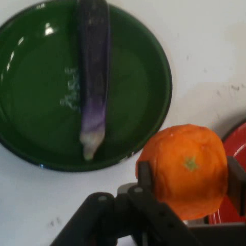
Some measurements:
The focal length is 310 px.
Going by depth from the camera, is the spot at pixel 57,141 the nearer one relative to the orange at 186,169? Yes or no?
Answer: No.
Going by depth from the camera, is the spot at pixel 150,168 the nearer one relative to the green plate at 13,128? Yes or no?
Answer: Yes.
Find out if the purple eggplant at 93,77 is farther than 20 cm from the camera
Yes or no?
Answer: Yes.
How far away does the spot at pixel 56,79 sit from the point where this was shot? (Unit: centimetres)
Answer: Approximately 38.8 cm.
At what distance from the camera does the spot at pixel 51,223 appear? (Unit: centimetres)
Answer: Approximately 34.2 cm.
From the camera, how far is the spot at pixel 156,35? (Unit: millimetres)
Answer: Approximately 427 mm.
